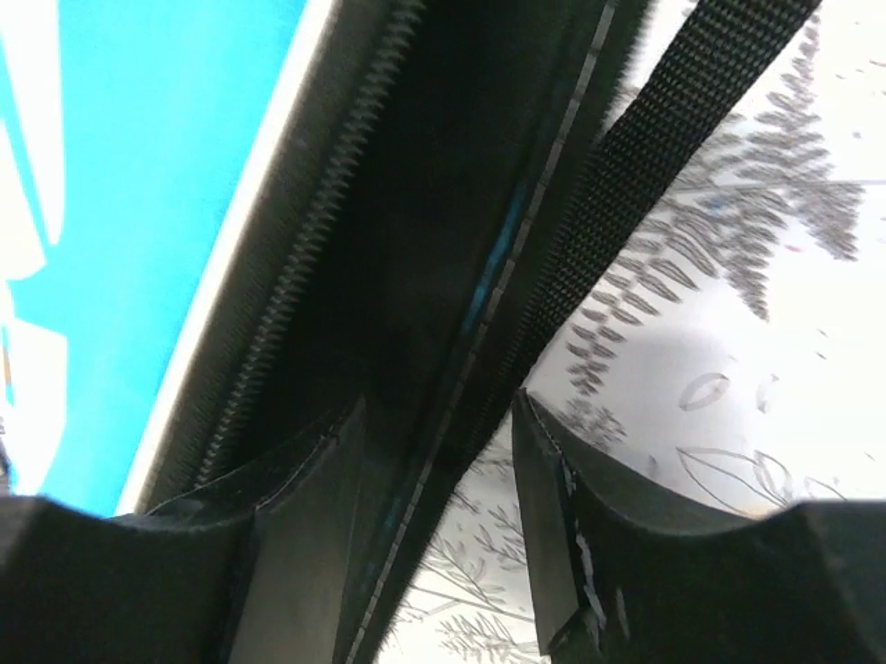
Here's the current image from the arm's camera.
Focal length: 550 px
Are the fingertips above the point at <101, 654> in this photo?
Yep.
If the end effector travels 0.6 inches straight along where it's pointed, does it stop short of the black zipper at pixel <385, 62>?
Yep.
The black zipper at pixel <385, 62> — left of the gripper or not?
Yep.
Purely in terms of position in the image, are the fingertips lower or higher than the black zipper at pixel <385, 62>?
Lower.
